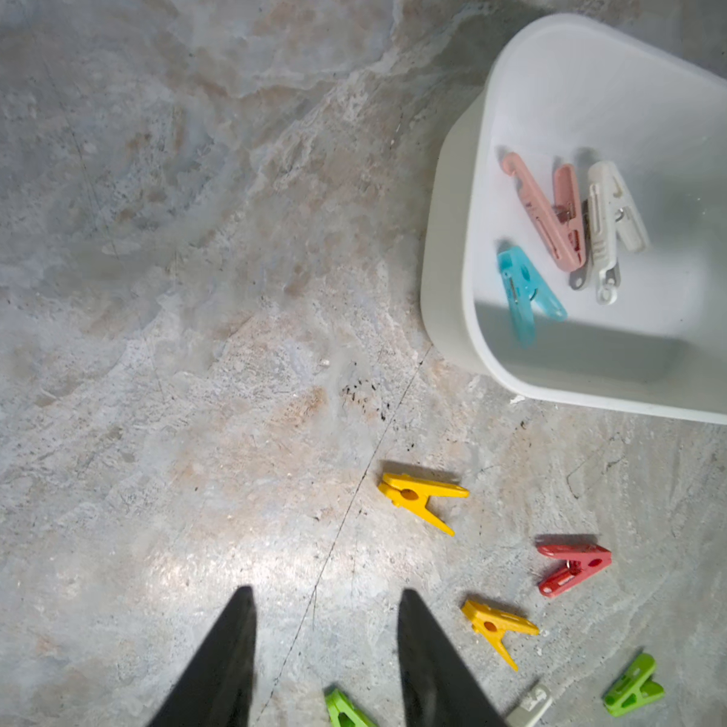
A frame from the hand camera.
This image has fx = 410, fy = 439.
Question: Suppose the frame were flipped horizontally; would the yellow clothespin near column 408, row 491 then be leftward of the pink clothespin near column 558, row 220?
Answer: No

Question: Sideways bump of the white clothespin near column 614, row 218 with the gripper: leading edge is left or right, camera view?
Answer: Right

Question: If this image were a map with north pointing up, which of the yellow clothespin near column 408, row 491 or the green clothespin near column 634, row 690 would lie further north?
Answer: The yellow clothespin

Question: If the gripper moved a little to the right in this view, would it get closer to the green clothespin near column 634, row 690?
Answer: Yes

Question: Suppose you stand behind the camera facing the same way. Which shoulder, right or left, is the green clothespin near column 634, row 690 farther from?
Answer: Left

Question: Is the yellow clothespin near column 408, row 491 inside a full-height crop that spans from the image's left edge to the gripper?
Answer: No

